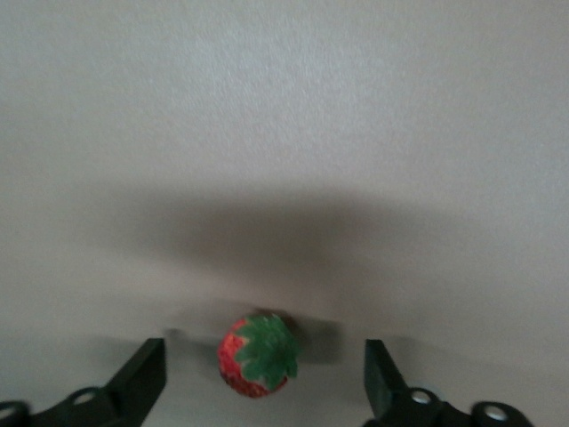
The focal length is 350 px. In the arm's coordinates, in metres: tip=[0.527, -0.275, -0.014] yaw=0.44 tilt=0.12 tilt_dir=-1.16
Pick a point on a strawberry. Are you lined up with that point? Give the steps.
Strawberry: pixel (259, 355)
Where the gripper would land: (265, 347)
Gap right in the image ≈ 0.000 m
Gap up in the image ≈ 0.013 m, ignoring height (the point only appears below the landing spot because of the viewpoint)
Image right, in the arm's axes = (cos(yaw), sin(yaw)) = (cos(0.44), sin(0.44)) = (0.905, 0.426)
Image up, in the arm's axes = (-sin(yaw), cos(yaw)) = (-0.426, 0.905)
Move = gap right * image right + gap up * image up = 0.000 * (0.905, 0.426) + 0.013 * (-0.426, 0.905) = (-0.006, 0.012) m
Target = tip + move = (0.527, -0.275) + (-0.006, 0.012) = (0.521, -0.263) m
Length of the move = sqrt((-0.006)^2 + 0.012^2) = 0.013 m
Lined up (within 0.02 m)? 0.013 < 0.02, so yes
